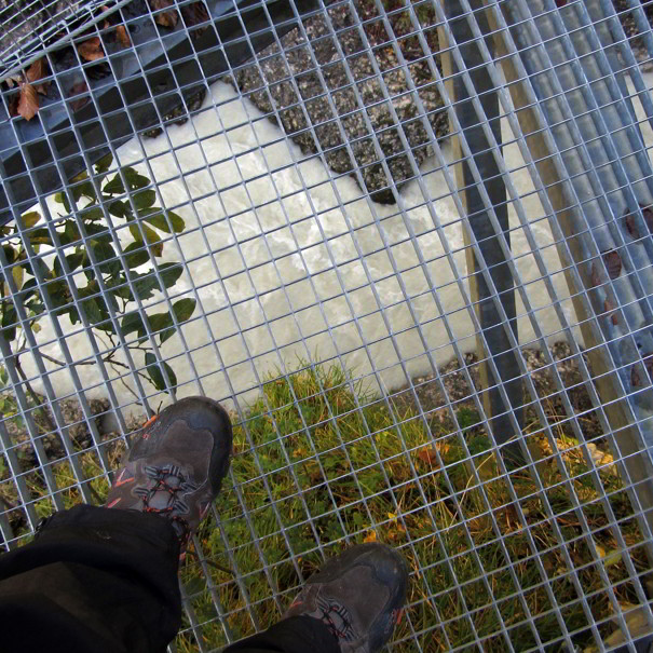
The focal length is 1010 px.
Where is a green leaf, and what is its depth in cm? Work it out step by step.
Position in the image: (162, 220)
Edges: (138, 212), (185, 227)
Size in the image = √((185 − 138)² + (227 − 212)²) = 49 px
Physical size ≈ 6.8 cm
Depth = focal length × physical size / size in the image = 1010 × 6.8 / 49 = 140.2 cm
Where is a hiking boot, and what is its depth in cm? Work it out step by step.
Position in the image: (176, 464)
Edges: (146, 512), (216, 402)
Size in the image = √((216 − 146)² + (512 − 402)²) = 130 px
Physical size ≈ 18.4 cm
Depth = focal length × physical size / size in the image = 1010 × 18.4 / 130 = 143.0 cm
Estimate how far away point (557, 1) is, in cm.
135.4
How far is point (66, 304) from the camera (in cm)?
137.8
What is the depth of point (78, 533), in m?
1.260
